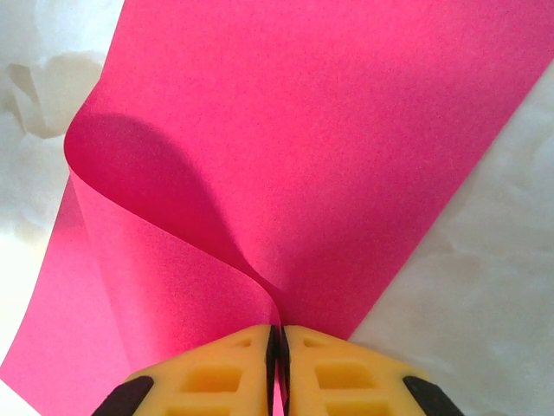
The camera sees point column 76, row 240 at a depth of 0.109 m.
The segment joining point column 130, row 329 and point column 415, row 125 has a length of 0.101 m.
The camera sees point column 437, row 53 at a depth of 0.071 m.
